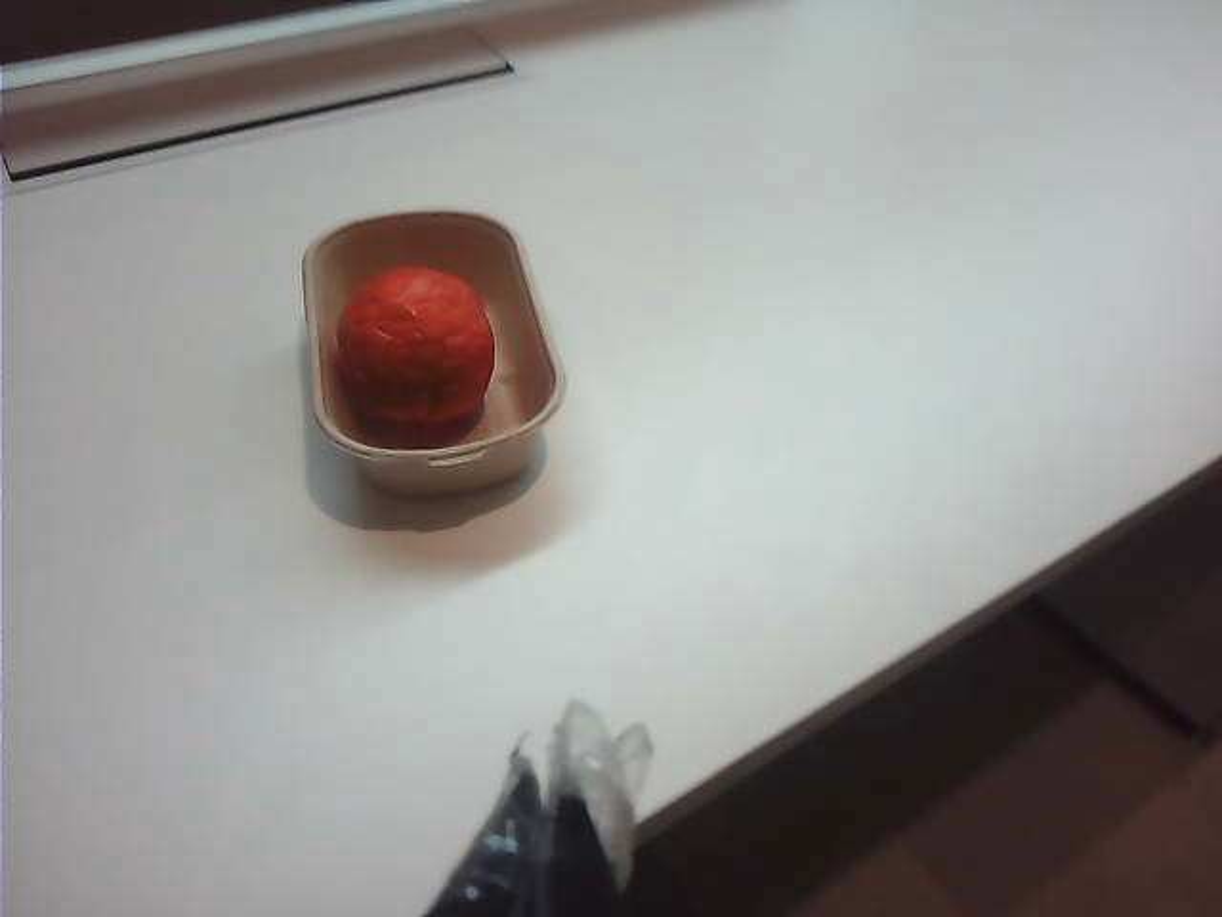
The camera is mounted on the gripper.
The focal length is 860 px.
Estimate the orange near x=413, y=346's real width, not how big it looks in the image. -> ~0.069 meters
How far from the camera would you say the lunchbox near x=541, y=413 is? -> ~0.381 meters
